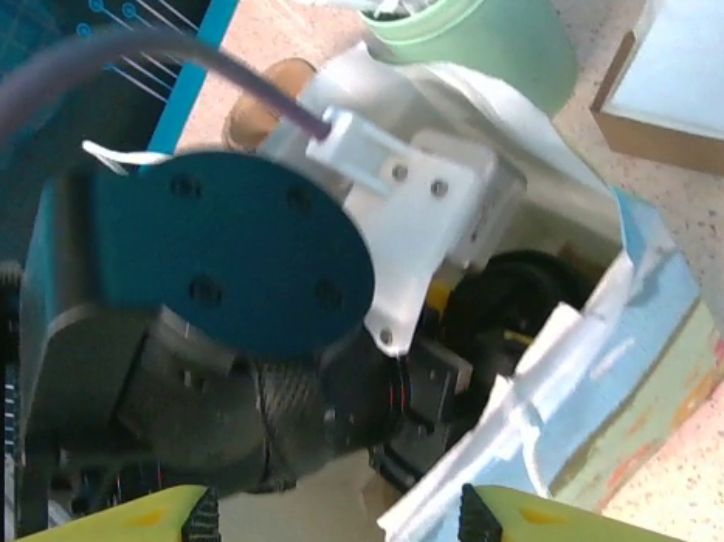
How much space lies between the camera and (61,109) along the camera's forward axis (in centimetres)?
72.4

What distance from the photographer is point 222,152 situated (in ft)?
0.462

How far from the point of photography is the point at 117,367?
0.391ft

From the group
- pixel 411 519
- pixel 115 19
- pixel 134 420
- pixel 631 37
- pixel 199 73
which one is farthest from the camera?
pixel 199 73

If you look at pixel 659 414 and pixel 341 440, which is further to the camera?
pixel 659 414

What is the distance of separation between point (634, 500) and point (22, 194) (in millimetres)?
709

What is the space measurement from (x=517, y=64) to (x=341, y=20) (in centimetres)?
29.6

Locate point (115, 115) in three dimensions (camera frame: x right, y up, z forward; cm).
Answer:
(-32.2, 20.3, 77.8)

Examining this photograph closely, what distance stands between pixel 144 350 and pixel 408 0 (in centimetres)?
29.3

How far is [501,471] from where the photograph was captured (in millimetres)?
208

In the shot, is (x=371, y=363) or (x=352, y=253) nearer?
(x=352, y=253)

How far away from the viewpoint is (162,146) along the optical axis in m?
0.804

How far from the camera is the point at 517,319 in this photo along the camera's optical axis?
28.4cm

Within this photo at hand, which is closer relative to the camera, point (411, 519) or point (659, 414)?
point (411, 519)

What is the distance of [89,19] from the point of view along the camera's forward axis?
72.8 centimetres

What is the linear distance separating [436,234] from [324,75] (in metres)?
0.075

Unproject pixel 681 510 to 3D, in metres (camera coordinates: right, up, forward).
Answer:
(0.181, -0.136, 0.347)

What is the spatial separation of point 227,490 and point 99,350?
66mm

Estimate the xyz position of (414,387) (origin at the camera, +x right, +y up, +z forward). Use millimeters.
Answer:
(19, -43, 221)

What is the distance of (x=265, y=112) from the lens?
543 millimetres

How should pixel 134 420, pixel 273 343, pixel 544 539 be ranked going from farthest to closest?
1. pixel 134 420
2. pixel 273 343
3. pixel 544 539

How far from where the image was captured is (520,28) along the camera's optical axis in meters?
0.402

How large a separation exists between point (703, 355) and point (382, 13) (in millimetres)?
274
